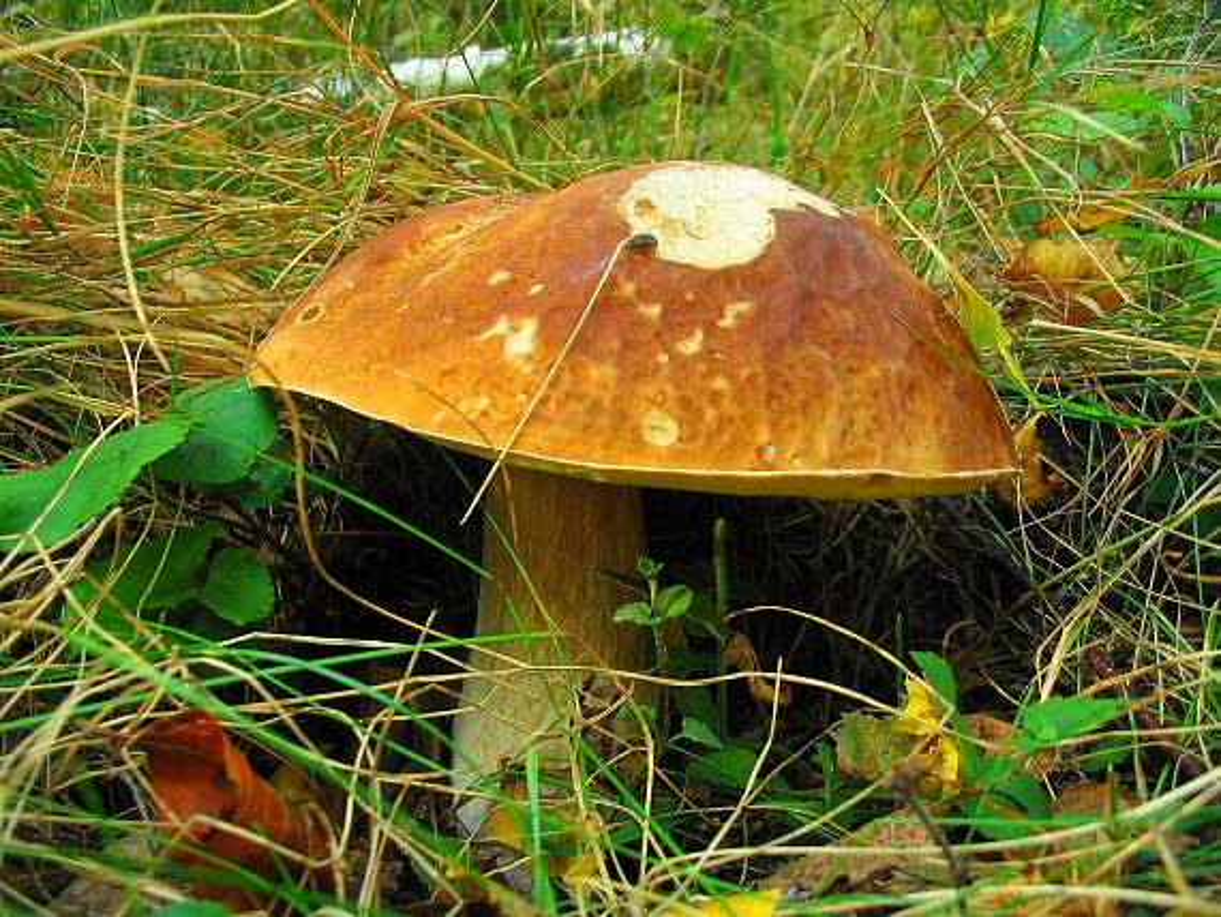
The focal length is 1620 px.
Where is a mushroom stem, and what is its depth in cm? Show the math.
Location: (553, 605)
Endpoints: (463, 819), (583, 480)
Size in pixels = √((583 - 463)² + (819 - 480)²) = 360 px
True size ≈ 8.1 cm
Distance from the camera = focal length · true size / size in pixels = 1620 · 8.1 / 360 = 36.5 cm
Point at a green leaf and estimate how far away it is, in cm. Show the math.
Location: (146, 577)
Endpoints: (82, 605), (215, 536)
Size in pixels = √((215 - 82)² + (605 - 536)²) = 150 px
True size ≈ 3.1 cm
Distance from the camera = focal length · true size / size in pixels = 1620 · 3.1 / 150 = 33.5 cm
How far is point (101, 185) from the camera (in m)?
0.43
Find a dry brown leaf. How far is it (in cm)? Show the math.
Location: (217, 802)
Endpoints: (151, 725), (303, 879)
Size in pixels = √((303 - 151)² + (879 - 725)²) = 216 px
True size ≈ 3.9 cm
Distance from the camera = focal length · true size / size in pixels = 1620 · 3.9 / 216 = 29.2 cm
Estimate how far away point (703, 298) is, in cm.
31.7
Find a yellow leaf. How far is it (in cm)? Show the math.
Location: (1069, 277)
Endpoints: (1003, 268), (1129, 286)
Size in pixels = √((1129 - 1003)² + (286 - 268)²) = 127 px
True size ≈ 3.4 cm
Distance from the camera = focal length · true size / size in pixels = 1620 · 3.4 / 127 = 43.4 cm
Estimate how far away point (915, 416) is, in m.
0.32
